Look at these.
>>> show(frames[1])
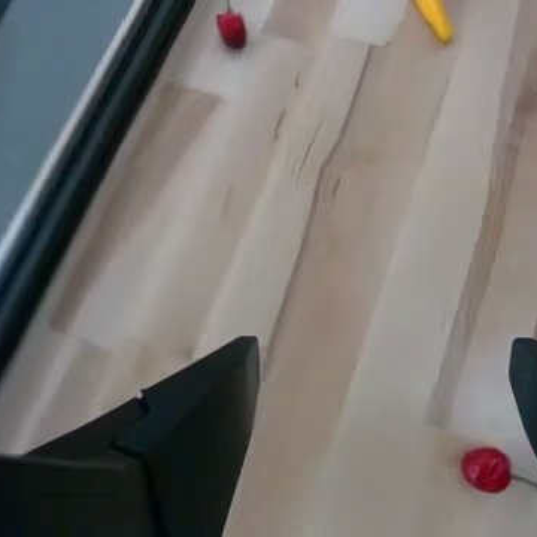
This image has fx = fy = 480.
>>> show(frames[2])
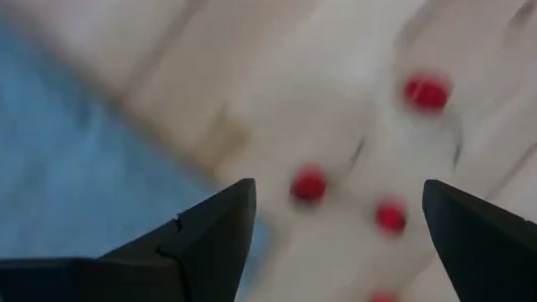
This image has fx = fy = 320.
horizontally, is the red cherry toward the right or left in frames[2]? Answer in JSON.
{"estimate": "right"}

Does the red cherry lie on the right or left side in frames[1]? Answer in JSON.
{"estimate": "right"}

